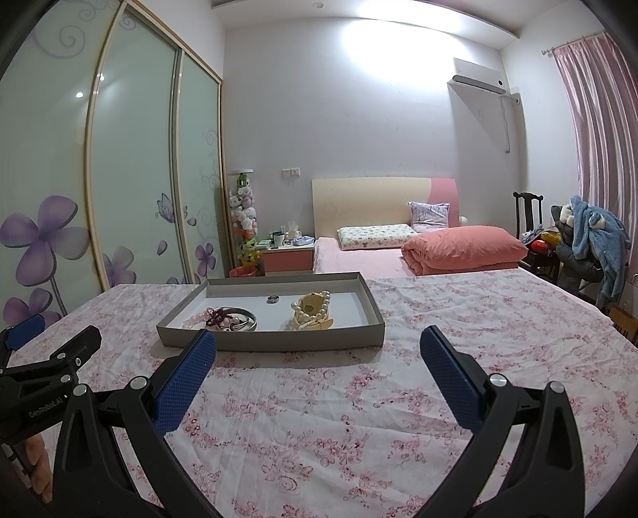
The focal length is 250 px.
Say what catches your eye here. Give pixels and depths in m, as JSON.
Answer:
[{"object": "bed", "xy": [359, 255], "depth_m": 1.771}]

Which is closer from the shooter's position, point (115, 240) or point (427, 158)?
point (115, 240)

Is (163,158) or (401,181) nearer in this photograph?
(163,158)

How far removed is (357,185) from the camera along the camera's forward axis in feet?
7.272

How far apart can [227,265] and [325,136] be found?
158.5 cm

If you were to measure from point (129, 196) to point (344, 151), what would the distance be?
1.874 meters

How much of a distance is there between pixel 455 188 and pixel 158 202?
8.530ft

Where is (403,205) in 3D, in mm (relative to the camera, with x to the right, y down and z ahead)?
(817, -509, 2232)

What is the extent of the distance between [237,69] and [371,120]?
156.0cm

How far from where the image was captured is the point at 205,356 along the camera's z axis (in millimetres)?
89

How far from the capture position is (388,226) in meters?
2.174

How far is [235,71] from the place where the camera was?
1967 millimetres

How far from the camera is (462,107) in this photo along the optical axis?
2009mm

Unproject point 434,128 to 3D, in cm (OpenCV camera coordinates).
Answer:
(120.7, -135.8, 210.0)

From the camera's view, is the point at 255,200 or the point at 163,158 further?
the point at 255,200

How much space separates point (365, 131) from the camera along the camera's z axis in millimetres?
2139

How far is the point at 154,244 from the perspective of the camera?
1251 millimetres

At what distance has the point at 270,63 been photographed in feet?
6.393
